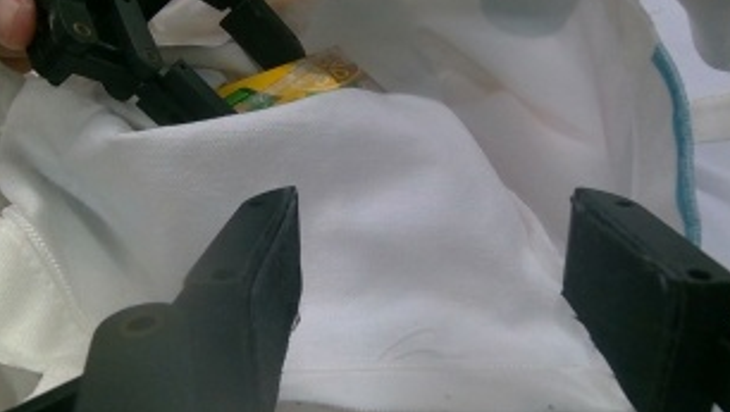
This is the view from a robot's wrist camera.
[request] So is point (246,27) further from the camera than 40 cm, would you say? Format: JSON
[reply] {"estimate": false}
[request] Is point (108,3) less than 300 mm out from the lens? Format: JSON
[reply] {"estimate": true}
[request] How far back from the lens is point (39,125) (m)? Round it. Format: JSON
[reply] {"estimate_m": 0.18}
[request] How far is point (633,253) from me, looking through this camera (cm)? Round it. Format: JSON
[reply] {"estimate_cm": 7}
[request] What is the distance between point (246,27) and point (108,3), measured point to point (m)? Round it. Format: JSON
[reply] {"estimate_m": 0.08}
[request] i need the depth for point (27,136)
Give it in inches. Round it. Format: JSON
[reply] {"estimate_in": 7}
